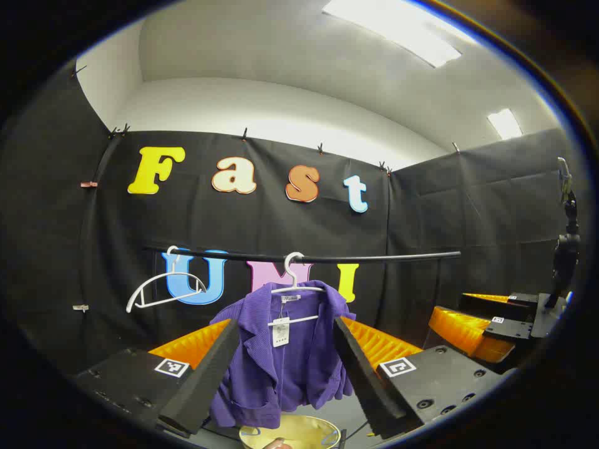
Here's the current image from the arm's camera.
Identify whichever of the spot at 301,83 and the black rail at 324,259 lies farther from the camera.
The spot at 301,83.

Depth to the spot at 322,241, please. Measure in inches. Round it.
Around 41 in.

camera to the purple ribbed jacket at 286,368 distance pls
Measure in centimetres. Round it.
Around 42 cm.

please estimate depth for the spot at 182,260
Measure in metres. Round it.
Around 0.78 m.

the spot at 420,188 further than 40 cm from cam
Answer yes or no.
Yes.

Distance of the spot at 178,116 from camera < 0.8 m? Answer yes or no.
No.

